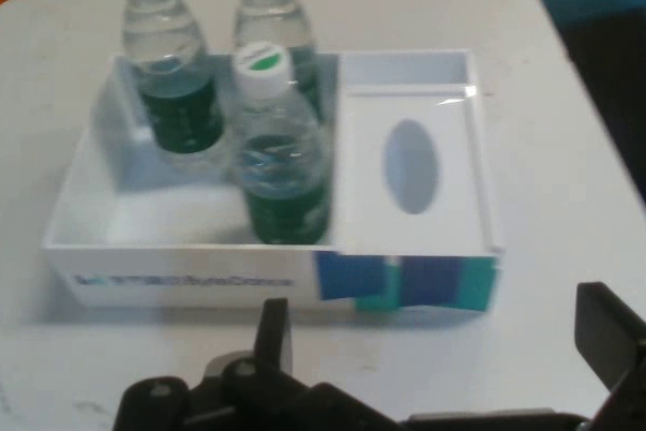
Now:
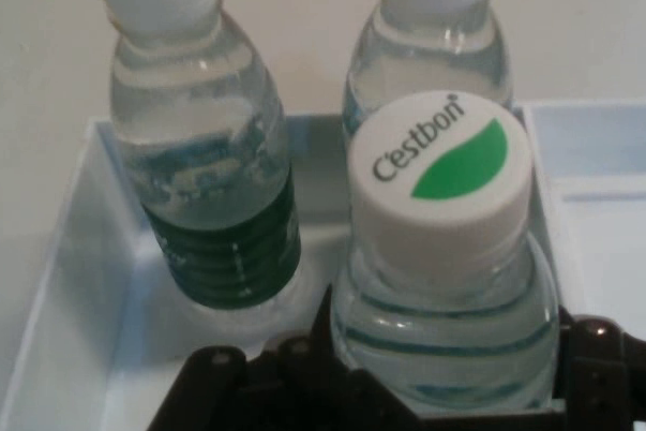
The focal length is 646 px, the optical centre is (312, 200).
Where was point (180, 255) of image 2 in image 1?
[156, 116]
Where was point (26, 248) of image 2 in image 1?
[72, 136]
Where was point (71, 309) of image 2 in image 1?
[100, 146]
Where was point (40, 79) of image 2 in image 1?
[79, 45]
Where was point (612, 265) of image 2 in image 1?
[364, 122]
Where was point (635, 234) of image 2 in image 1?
[380, 109]
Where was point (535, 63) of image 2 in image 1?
[385, 39]
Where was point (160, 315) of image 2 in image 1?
[148, 168]
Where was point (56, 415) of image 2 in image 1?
[92, 193]
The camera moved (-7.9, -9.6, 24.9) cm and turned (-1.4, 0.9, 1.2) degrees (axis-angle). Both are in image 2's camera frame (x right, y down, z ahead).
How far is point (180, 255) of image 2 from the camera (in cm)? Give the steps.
In image 1: (156, 116)
Lens distortion: small
Without the rotation = (156, 116) rotated by (1.4, -0.9, -1.2) degrees = (143, 103)
Disparity in y = 103 − 255 = -152 px
Pixels from centre = 103 − 200 = -97 px
Depth = (focal length × move down − pixels from centre × move ahead) / disparity = (646 × (-9.6) − (-97) × 24.9) / (-152) = (-6201.6 − (-2415.3)) / (-152) = -3786.3 / (-152) = 24.9 cm
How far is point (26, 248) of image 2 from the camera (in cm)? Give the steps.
In image 1: (72, 136)
Lens distortion: small
Without the rotation = (72, 136) rotated by (1.4, -0.9, -1.2) degrees = (58, 125)
Disparity in y = 125 − 248 = -123 px
Pixels from centre = 125 − 200 = -75 px
Depth = (focal length × move down − pixels from centre × move ahead) / disparity = (646 × (-9.6) − (-75) × 24.9) / (-123) = (-6201.6 − (-1867.5)) / (-123) = -4334.1 / (-123) = 35.2 cm
